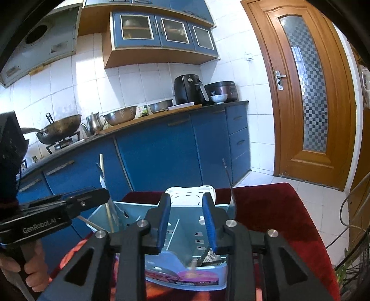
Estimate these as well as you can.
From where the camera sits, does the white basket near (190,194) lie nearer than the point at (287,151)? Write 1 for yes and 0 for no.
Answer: 1
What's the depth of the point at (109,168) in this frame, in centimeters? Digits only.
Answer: 58.0
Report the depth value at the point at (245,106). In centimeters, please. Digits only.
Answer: 127.6
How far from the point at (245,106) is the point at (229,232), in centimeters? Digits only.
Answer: 146.2
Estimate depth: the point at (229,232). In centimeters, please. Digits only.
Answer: 7.2
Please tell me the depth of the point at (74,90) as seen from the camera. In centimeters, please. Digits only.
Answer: 73.0
